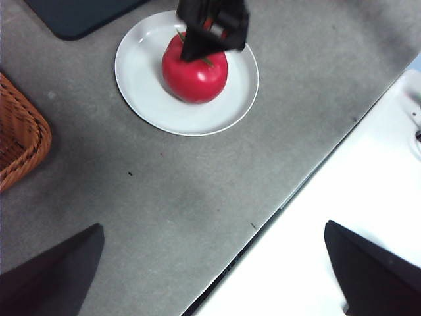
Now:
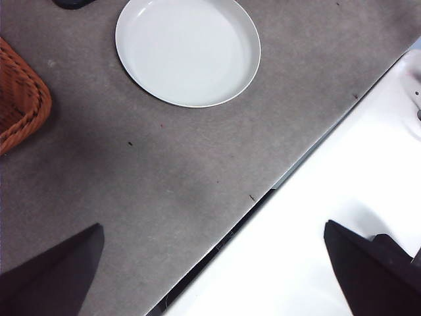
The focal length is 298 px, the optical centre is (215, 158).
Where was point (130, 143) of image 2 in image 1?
[130, 174]
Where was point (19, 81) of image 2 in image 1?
[19, 117]
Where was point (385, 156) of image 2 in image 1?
[387, 179]
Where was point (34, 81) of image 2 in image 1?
[34, 117]
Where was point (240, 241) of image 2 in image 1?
[242, 272]
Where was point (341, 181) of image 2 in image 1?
[343, 206]
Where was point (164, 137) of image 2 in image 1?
[164, 166]
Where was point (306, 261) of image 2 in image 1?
[310, 290]
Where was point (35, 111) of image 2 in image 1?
[35, 147]
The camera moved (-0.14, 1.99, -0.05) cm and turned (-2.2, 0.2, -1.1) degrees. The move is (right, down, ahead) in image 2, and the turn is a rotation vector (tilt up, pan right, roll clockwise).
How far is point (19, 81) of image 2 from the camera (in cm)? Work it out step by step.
In image 1: (19, 117)
Lens distortion: small
With the camera's turn undone = (19, 117) rotated by (2.2, -0.2, 1.1) degrees = (17, 101)
Disparity in y = 101 − 81 = 20 px
Pixels from centre = 101 − 158 = -57 px
Depth = (focal length × move down − pixels from centre × move ahead) / disparity = (298 × 1.99 − (-57) × (-0.05)) / 20 = (593.02 − 2.85) / 20 = 590.17 / 20 = 29.5 cm
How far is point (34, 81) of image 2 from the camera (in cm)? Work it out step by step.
In image 1: (34, 117)
Lens distortion: small
With the camera's turn undone = (34, 117) rotated by (2.2, -0.2, 1.1) degrees = (32, 102)
Disparity in y = 102 − 81 = 21 px
Pixels from centre = 102 − 158 = -56 px
Depth = (focal length × move down − pixels from centre × move ahead) / disparity = (298 × 1.99 − (-56) × (-0.05)) / 21 = (593.02 − 2.8) / 21 = 590.22 / 21 = 28.1 cm
